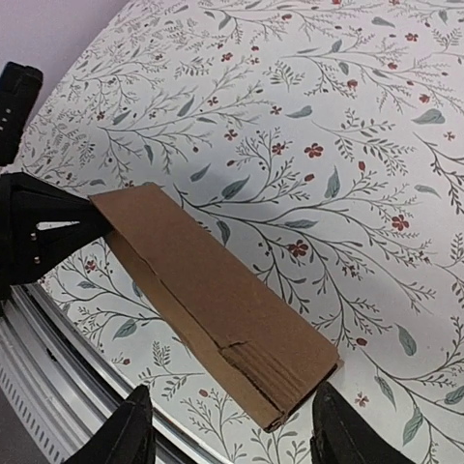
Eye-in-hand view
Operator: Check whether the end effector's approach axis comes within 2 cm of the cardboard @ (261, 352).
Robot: Nope
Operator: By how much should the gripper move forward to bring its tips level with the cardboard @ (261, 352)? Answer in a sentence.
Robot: The approach depth from the fingertips to the cardboard @ (261, 352) is about 0.051 m.
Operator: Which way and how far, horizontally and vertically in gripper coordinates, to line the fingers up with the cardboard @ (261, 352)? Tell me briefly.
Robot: Move 0.016 m right and 0.031 m down.
